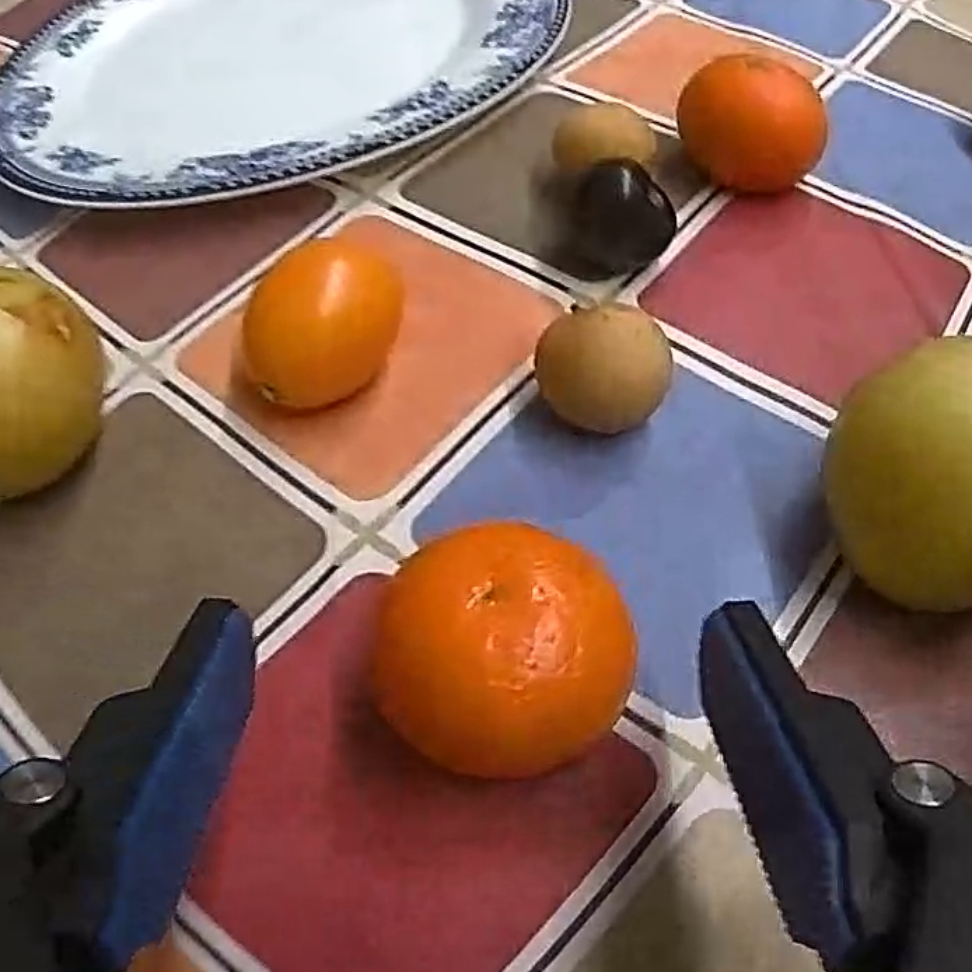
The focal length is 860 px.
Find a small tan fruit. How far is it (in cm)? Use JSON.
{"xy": [607, 357], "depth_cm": 15.9}
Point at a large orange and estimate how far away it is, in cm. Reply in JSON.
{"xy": [504, 635], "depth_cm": 11.4}
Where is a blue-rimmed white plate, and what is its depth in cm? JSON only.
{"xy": [248, 60], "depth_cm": 28.3}
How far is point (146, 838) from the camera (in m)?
0.072
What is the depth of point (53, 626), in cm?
15.1
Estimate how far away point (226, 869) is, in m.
0.122
